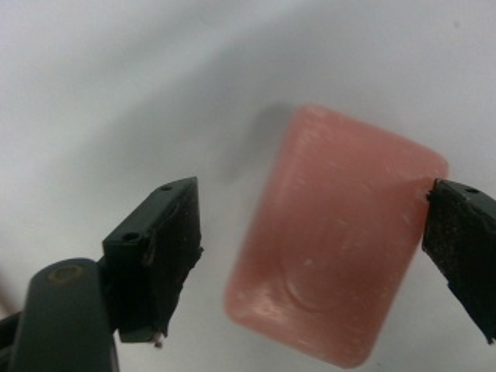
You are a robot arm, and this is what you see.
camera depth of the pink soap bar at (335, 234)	10.5cm
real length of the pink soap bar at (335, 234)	7.5cm
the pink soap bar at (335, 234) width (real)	5.0cm
